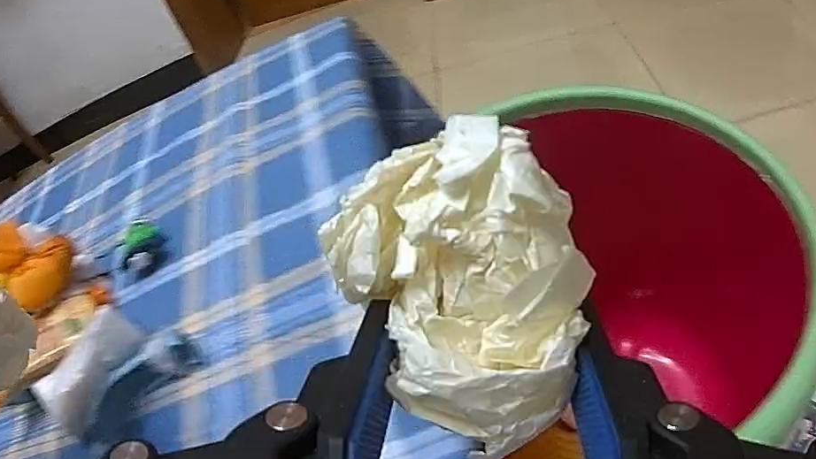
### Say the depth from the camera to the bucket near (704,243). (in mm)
About 331 mm

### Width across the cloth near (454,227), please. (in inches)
About 1.6 in

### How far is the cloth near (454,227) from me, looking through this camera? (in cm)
About 10.4 cm

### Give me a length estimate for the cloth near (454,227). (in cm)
About 6.3 cm

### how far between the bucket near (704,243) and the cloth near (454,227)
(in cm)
About 27.5 cm

